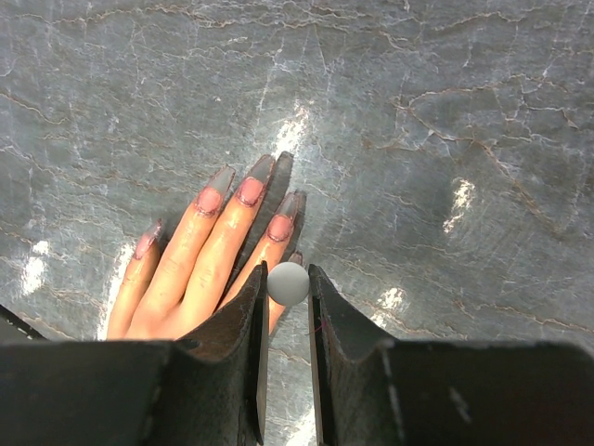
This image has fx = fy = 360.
Input: Tell me the distance from the viewpoint to the spot at pixel (587,213).
Output: 14.0 cm
Input: Tell me the distance from the viewpoint to the spot at pixel (215,204).
Output: 16.1 cm
Input: Tell me the distance from the viewpoint to the spot at pixel (32,203).
Output: 23.6 cm
Input: Tell me the distance from the viewpoint to the spot at pixel (336,61).
Output: 15.5 cm
Input: Tell me the distance from the viewpoint to the spot at pixel (470,291).
Output: 16.1 cm
Input: Tell me the distance from the viewpoint to the spot at pixel (489,225).
Output: 15.2 cm
Input: Find the distance between the spot at pixel (63,134) and the camera.
Output: 21.4 cm
Input: Could you work out the distance between the spot at pixel (587,213) and the spot at pixel (470,291)?
Output: 5.4 cm
